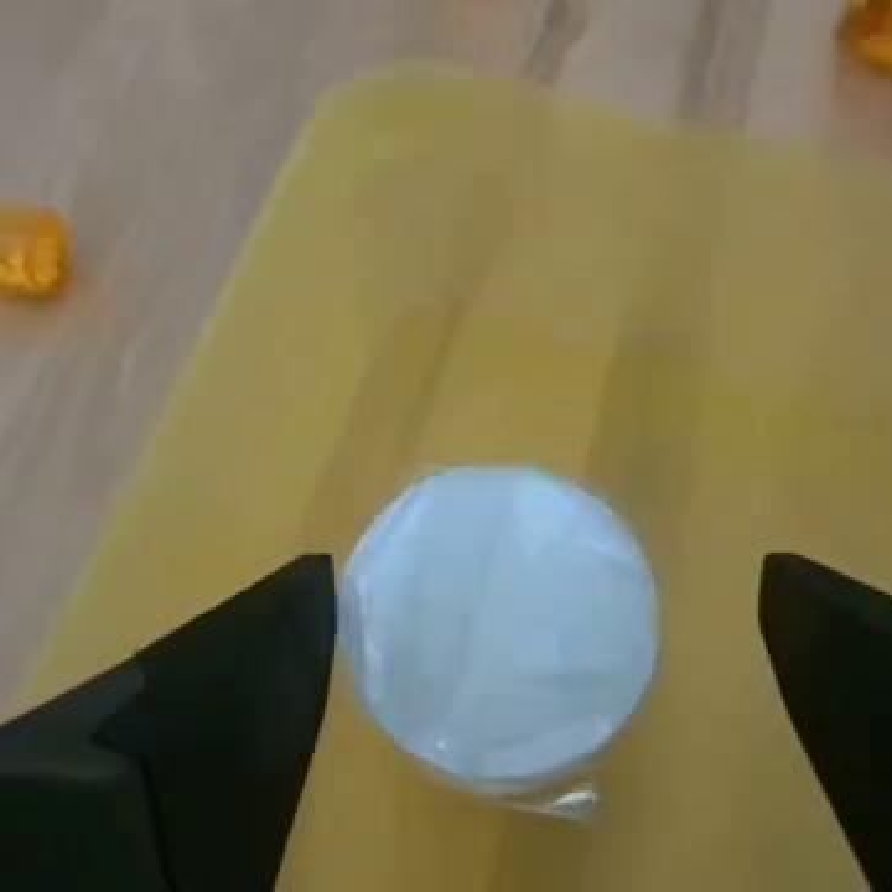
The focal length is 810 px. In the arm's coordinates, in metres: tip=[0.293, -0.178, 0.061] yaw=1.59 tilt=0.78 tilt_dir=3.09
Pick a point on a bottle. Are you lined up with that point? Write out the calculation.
Bottle: at (499, 630)
Where the gripper would land if lowered straight down: (548, 603)
Offset right in the picture: about -0.007 m
Offset up in the picture: about -0.004 m
Picture right, in the arm's axes = (cos(yaw), sin(yaw)) = (cos(1.59), sin(1.59)) = (-0.019, 1.000)
Picture up, in the arm's axes = (-sin(yaw), cos(yaw)) = (-1.000, -0.019)
Move = offset right * picture right + offset up * picture up = -0.007 * (-0.019, 1.000) + (-0.004) * (-1.000, -0.019) = (0.004, -0.007) m
New position = tip + move = (0.293, -0.178) + (0.004, -0.007) = (0.297, -0.185) m
Length of the move = sqrt(0.004^2 + (-0.007)^2) = 0.008 m
Lined up (within 0.02 m)? 0.008 < 0.02, so yes
